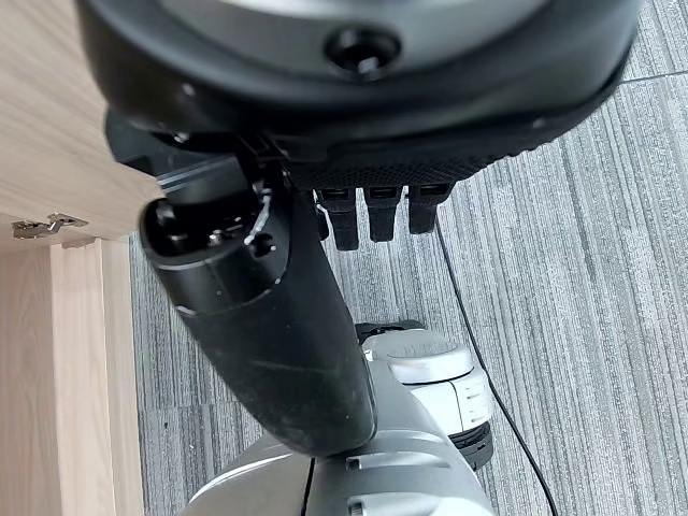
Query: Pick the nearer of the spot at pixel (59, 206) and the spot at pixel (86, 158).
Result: the spot at pixel (86, 158)
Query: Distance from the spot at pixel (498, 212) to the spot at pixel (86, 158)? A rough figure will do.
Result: approximately 570 millimetres
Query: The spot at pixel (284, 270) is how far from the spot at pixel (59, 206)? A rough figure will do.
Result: approximately 533 millimetres
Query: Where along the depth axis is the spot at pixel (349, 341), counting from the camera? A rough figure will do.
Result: approximately 93 millimetres
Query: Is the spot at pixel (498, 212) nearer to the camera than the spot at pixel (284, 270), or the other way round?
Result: the spot at pixel (284, 270)
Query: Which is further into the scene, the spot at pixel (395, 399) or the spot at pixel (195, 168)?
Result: the spot at pixel (395, 399)
